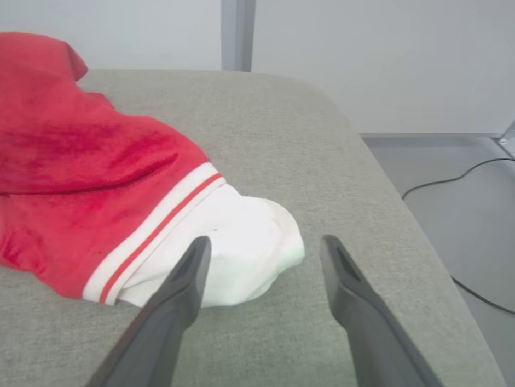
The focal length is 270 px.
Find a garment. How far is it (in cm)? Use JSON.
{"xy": [46, 153], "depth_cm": 15.9}
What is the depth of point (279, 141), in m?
0.29
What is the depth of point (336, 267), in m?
0.09
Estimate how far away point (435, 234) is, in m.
0.74
